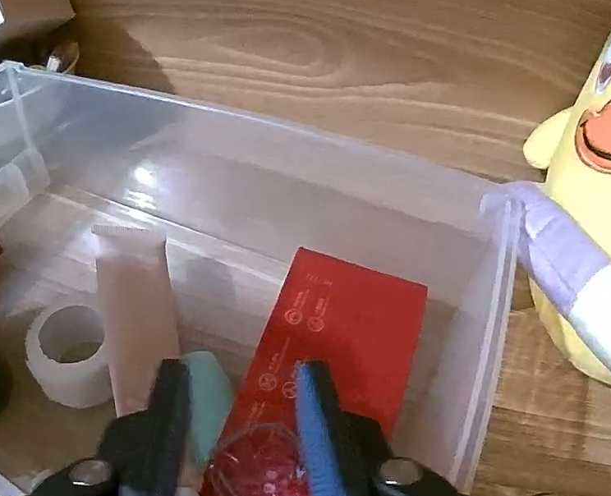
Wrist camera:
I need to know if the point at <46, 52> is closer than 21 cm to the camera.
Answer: No.
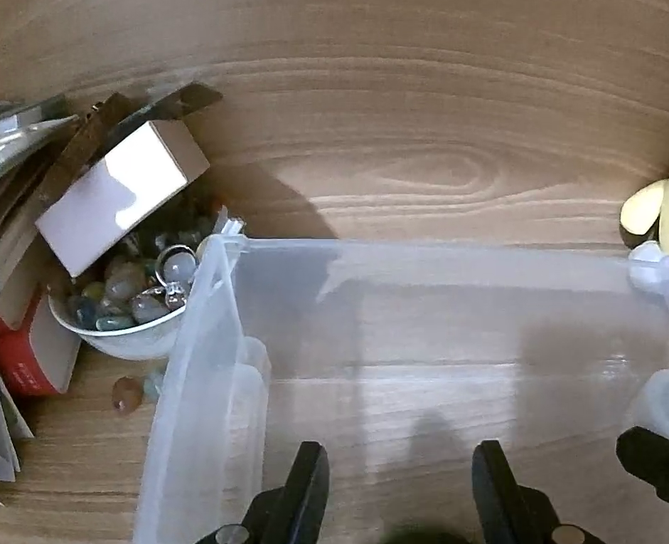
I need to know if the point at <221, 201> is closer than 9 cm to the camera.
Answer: No.
